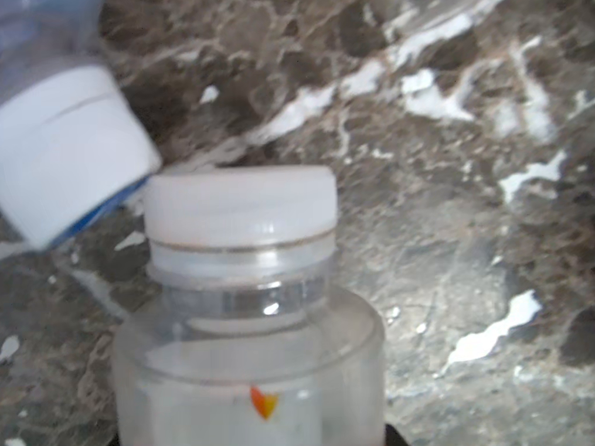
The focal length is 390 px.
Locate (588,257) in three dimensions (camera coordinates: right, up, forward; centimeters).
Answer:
(8.5, -0.9, 12.7)

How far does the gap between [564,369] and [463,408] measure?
0.032 metres

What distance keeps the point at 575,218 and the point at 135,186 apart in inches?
4.82

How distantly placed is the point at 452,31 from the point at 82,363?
13.9cm

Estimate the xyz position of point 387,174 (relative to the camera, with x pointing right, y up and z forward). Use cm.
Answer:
(2.5, 1.3, 11.6)

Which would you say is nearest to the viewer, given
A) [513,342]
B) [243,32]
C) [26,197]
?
[26,197]

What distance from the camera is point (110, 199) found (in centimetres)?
7.4

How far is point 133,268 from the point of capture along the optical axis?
0.366ft

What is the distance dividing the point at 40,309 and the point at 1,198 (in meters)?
0.058

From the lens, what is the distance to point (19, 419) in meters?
0.114

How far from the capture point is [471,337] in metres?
0.126

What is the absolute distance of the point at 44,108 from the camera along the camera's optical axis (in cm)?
6.5

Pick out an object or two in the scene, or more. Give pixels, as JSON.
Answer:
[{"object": "yellow-labelled bottle", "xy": [252, 362]}]

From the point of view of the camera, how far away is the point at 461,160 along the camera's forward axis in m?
0.118

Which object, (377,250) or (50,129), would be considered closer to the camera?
(50,129)

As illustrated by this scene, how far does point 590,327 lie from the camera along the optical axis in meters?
0.130

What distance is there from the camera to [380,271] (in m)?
0.120

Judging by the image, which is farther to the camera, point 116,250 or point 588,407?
point 588,407
